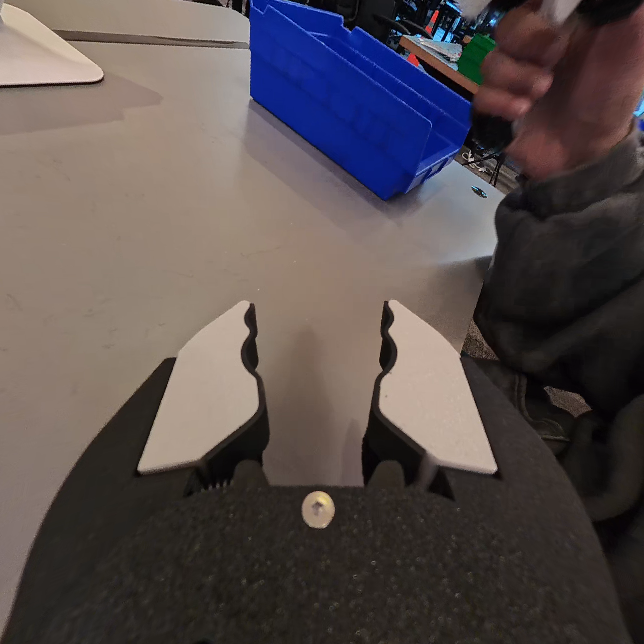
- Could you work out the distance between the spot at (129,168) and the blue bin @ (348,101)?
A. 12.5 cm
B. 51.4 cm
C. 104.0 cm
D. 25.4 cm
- D
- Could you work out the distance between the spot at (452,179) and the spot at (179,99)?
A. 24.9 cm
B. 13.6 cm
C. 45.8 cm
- C
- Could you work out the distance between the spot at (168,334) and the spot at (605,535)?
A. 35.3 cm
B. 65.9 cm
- A
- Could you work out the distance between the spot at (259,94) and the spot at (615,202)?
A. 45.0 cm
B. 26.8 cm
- A
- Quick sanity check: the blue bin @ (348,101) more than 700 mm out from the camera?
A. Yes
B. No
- B
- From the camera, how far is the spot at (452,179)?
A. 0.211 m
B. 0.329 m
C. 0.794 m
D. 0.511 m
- D
